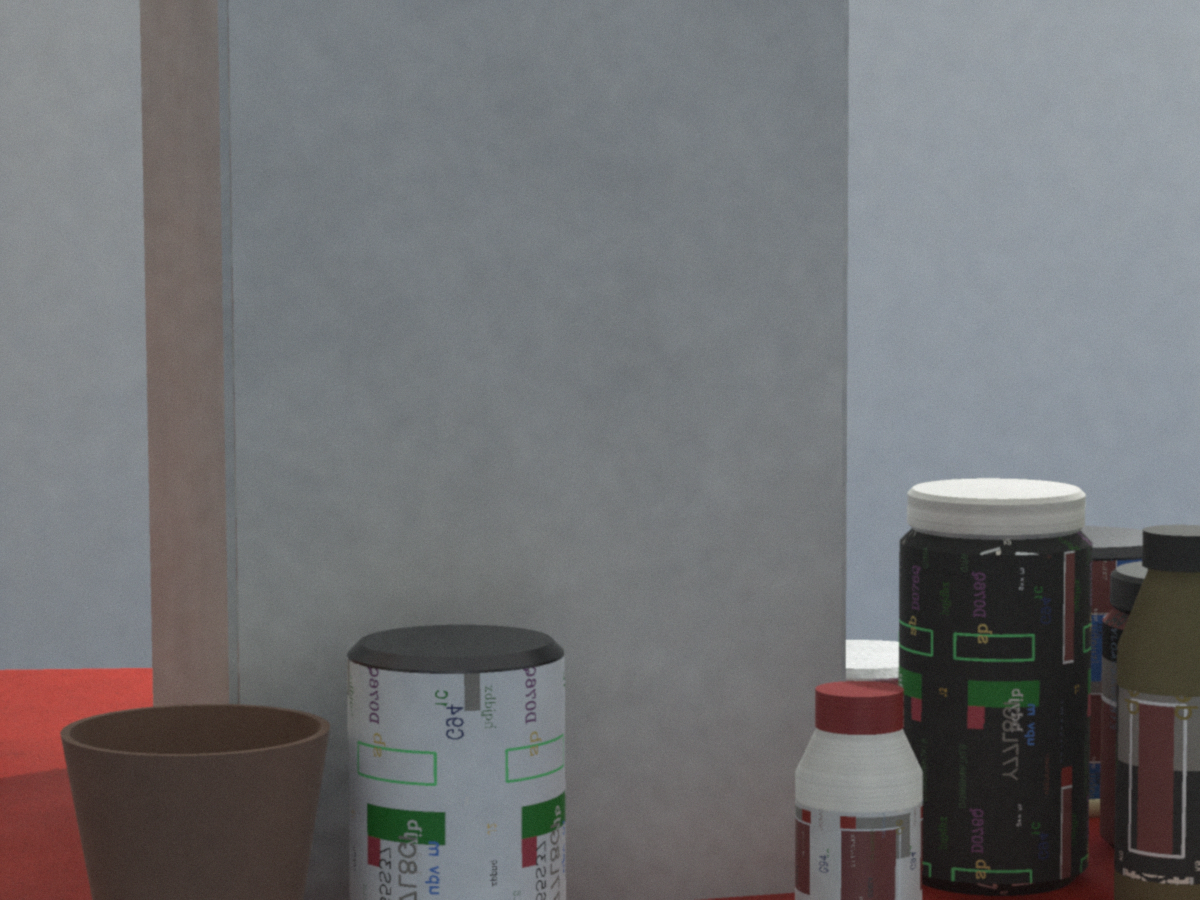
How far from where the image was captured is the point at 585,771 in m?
1.186

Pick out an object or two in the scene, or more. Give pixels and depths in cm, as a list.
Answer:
- jar [998,681]: 119.1 cm

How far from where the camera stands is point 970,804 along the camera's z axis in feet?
3.932

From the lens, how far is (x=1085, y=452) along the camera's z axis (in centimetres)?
459.3

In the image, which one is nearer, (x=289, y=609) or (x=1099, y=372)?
(x=289, y=609)

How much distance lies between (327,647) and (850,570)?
3.565 meters

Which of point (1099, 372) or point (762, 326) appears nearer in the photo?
point (762, 326)

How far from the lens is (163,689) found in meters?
1.320

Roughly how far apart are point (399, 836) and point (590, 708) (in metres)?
0.120

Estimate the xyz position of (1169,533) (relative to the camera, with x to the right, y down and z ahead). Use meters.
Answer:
(0.202, 0.030, 1.162)

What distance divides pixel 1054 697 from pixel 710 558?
0.447ft

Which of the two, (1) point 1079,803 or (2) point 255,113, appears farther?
(1) point 1079,803

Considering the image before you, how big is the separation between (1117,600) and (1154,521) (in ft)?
11.068

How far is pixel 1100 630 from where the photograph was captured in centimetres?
133.3

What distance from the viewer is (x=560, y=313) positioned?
45.90 inches

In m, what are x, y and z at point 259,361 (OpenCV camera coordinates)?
(-0.119, -0.031, 1.139)

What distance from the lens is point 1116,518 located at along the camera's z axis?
4593 millimetres

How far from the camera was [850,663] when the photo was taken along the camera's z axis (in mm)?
1495
